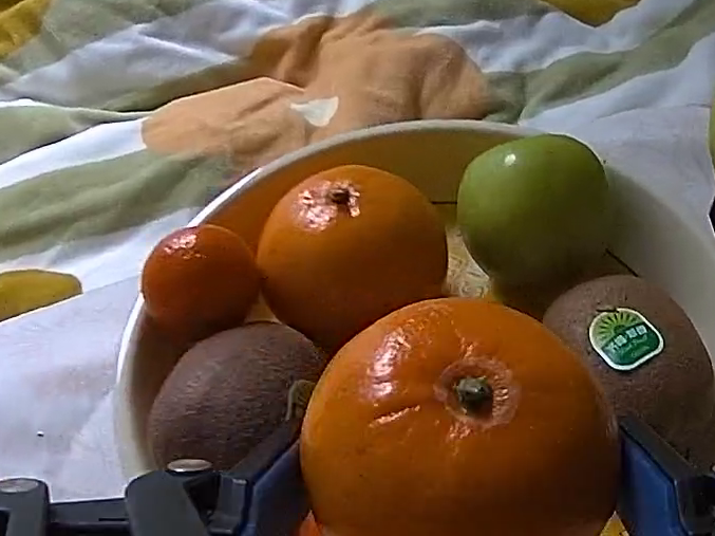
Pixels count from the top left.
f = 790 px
### If an ultrasonic sensor beside the lens pinged both, which echo would return first: the green apple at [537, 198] or the orange at [461, 460]?
The orange

### Does the orange at [461, 460] fail to be nearer the lens than the green apple?
No

### Which of the image's two halves, right or left, should you print if you want the green apple in the print?
Right

